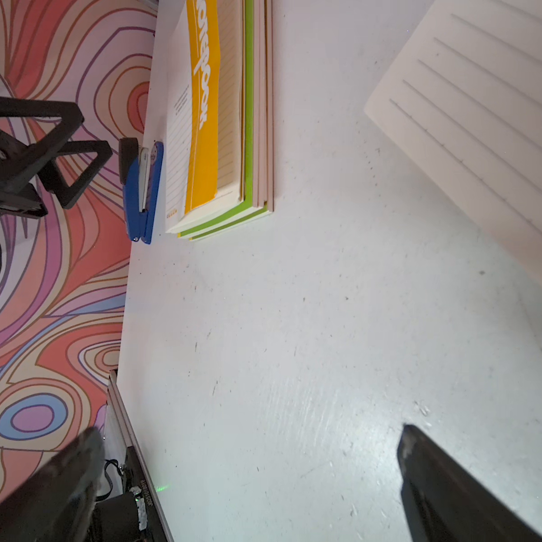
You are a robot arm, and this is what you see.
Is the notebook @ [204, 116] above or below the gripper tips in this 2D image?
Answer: above
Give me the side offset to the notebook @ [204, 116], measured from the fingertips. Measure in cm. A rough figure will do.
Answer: 5 left
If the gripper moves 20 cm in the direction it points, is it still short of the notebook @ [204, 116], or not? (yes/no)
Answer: yes
